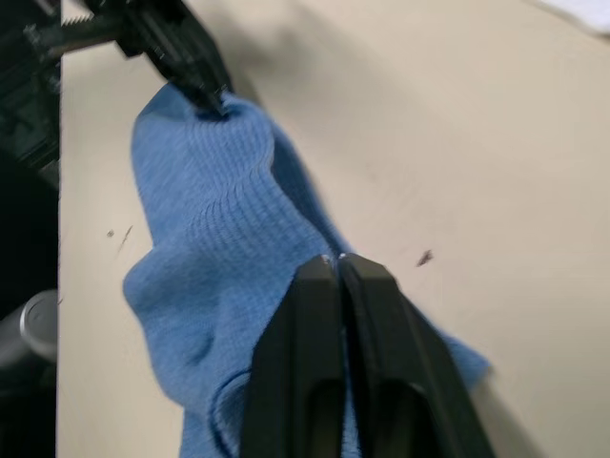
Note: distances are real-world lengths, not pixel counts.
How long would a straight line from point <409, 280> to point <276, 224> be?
5 centimetres
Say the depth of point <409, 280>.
13 centimetres
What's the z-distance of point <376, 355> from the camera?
6 centimetres
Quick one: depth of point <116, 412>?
15 centimetres
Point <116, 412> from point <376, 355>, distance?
13 centimetres
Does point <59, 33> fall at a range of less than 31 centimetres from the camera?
Yes
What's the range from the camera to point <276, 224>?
14 centimetres
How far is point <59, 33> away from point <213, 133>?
9 centimetres
